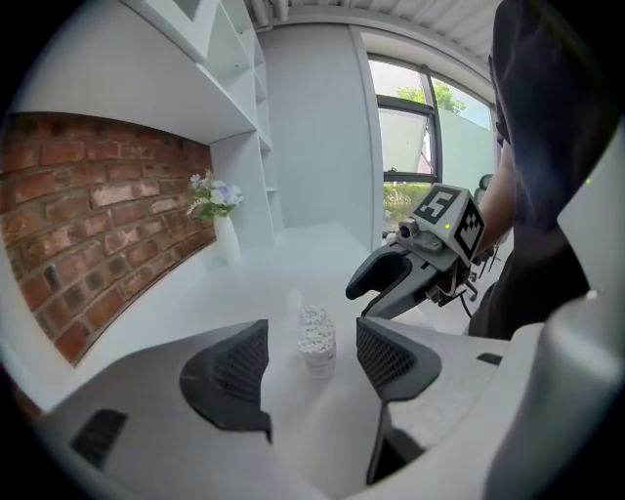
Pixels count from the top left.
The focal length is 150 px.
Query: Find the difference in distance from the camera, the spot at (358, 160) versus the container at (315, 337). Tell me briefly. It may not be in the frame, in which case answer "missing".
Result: Depth difference is 37.2 inches.
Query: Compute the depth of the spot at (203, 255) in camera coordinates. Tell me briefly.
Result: Around 18.5 inches.
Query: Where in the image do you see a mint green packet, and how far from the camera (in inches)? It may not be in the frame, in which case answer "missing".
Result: missing
